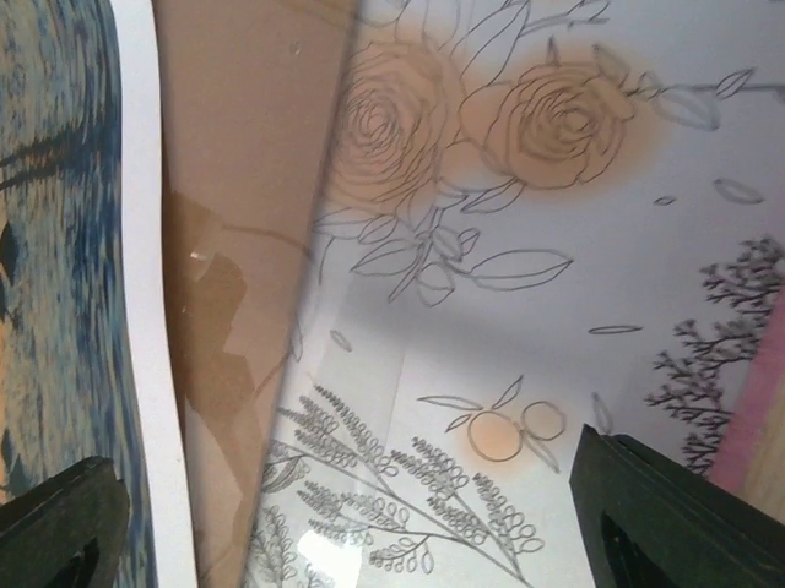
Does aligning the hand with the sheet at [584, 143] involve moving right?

Yes

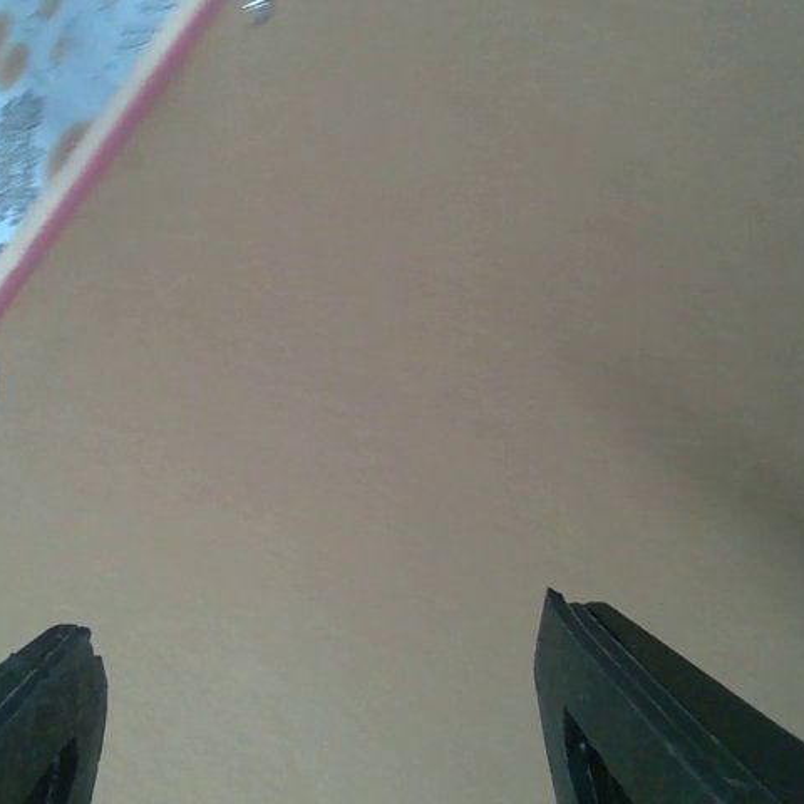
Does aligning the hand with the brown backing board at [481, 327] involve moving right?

Yes

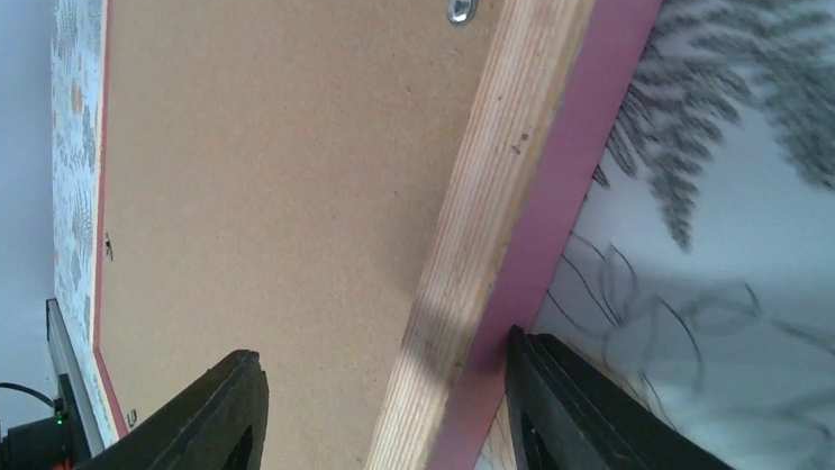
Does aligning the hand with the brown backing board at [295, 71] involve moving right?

No

